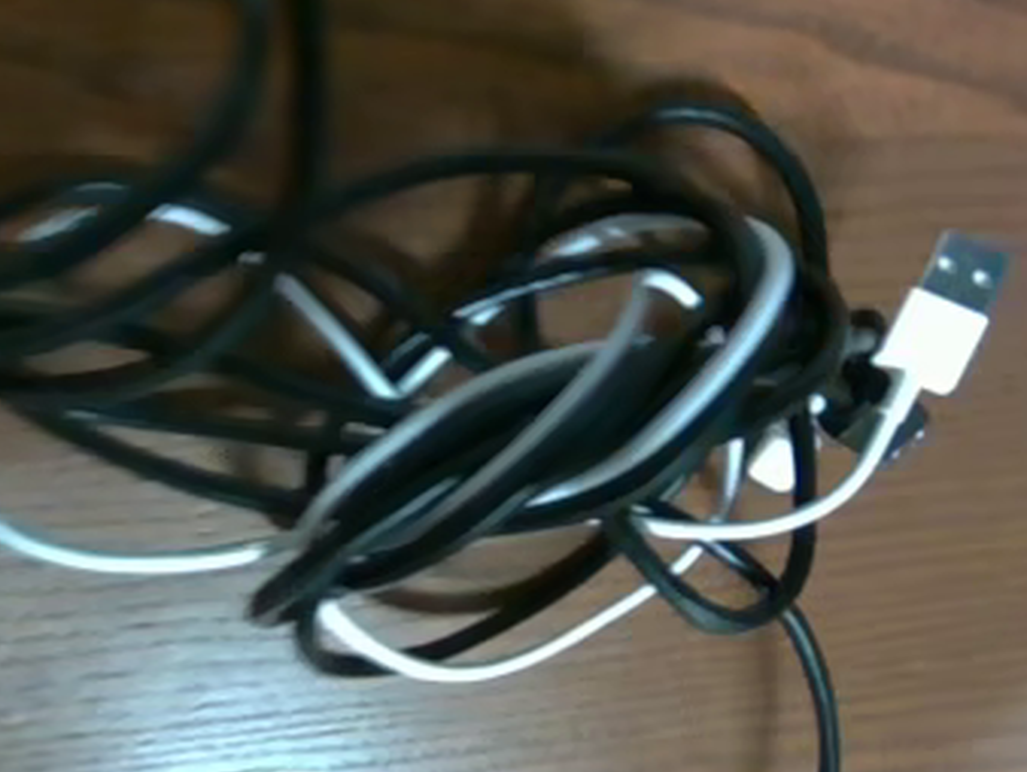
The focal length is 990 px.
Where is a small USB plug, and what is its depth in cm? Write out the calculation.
Position in the image: (940, 326)
Endpoints: (910, 293), (983, 330)
Apparent size = sqrt((983 - 910)^2 + (330 - 293)^2) = 82 px
Actual size ≈ 1.4 cm
Distance from the camera = focal length * actual size / apparent size = 990 * 1.4 / 82 = 16.9 cm
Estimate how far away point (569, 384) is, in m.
0.138
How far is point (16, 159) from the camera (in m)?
0.172
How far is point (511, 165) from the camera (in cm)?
19.2
